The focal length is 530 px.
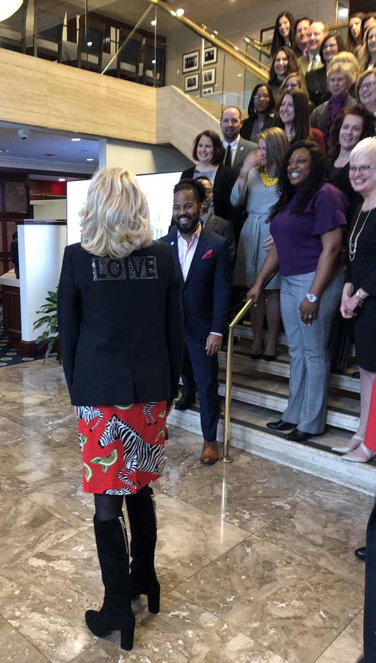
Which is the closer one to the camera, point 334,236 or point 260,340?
point 334,236

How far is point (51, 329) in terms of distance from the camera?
17.1ft

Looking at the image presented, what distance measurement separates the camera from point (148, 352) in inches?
66.1

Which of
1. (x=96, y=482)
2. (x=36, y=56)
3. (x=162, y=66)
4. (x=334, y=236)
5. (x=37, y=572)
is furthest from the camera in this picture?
(x=162, y=66)

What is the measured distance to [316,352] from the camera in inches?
121

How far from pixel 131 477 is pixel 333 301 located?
1785 millimetres

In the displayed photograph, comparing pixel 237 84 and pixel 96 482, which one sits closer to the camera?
pixel 96 482

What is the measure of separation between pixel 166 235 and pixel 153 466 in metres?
1.83

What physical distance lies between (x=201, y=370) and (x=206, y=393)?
0.15 meters

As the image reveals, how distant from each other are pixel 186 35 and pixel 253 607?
6230 mm

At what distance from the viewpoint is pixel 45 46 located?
5.29 metres

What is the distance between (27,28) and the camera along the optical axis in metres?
5.14

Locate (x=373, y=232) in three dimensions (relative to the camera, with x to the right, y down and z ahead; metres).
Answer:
(0.91, -0.48, 2.59)

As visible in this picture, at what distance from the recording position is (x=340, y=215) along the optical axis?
2.90 metres

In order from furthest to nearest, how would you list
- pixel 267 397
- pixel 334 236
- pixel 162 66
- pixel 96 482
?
pixel 162 66
pixel 267 397
pixel 334 236
pixel 96 482

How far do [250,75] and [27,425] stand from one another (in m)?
4.53

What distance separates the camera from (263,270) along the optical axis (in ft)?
11.1

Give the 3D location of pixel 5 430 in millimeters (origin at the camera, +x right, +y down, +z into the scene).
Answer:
(-1297, 703, 3770)

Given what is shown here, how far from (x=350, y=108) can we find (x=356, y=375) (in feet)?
5.41

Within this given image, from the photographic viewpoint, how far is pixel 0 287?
24.7 feet

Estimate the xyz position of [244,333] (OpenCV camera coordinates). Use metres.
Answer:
(0.45, 0.02, 4.22)

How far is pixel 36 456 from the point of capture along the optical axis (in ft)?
11.1

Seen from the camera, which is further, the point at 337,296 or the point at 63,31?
the point at 63,31
